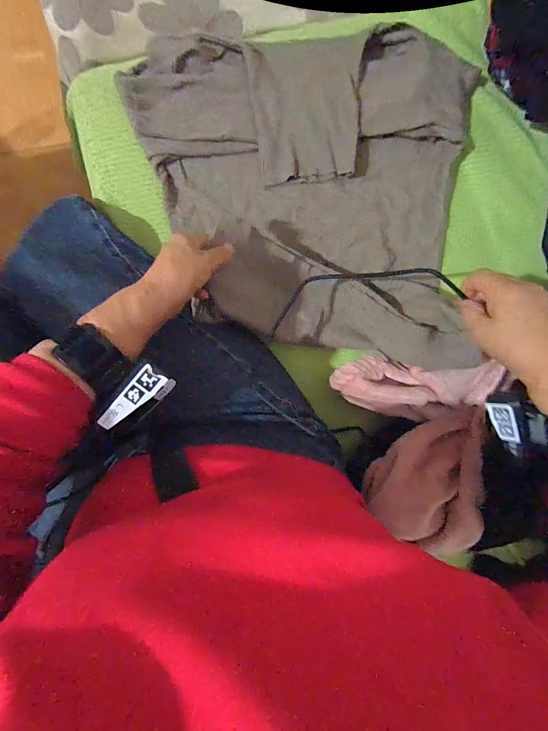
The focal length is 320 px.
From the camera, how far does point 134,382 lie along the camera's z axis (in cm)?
27.0

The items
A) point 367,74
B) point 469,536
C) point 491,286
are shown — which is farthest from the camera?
point 367,74

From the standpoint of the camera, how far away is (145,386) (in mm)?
273

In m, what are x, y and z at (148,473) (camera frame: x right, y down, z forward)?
(-0.101, 0.087, 0.260)

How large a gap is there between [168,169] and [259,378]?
0.302 m

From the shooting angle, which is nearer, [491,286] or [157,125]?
[491,286]

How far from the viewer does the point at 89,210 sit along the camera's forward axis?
0.392 meters

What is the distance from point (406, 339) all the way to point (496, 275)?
0.419ft

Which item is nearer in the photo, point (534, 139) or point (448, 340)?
point (448, 340)

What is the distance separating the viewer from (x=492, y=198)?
18.24 inches

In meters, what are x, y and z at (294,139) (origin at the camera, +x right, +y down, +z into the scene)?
(0.028, -0.301, 0.429)

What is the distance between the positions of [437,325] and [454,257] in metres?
0.133

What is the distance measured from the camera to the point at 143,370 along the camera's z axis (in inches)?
10.71

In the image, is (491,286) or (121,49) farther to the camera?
(121,49)

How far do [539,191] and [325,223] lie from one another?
309mm

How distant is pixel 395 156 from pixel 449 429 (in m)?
0.376

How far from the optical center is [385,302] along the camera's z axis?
42.5 cm

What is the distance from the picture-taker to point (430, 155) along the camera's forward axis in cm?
44.6

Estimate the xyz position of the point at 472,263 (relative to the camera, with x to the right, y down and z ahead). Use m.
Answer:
(0.284, -0.146, 0.462)

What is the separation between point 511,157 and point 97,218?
566 millimetres

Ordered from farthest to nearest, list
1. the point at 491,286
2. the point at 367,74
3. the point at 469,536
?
the point at 367,74, the point at 469,536, the point at 491,286

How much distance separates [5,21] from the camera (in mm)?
786

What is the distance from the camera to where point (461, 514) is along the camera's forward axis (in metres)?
0.387
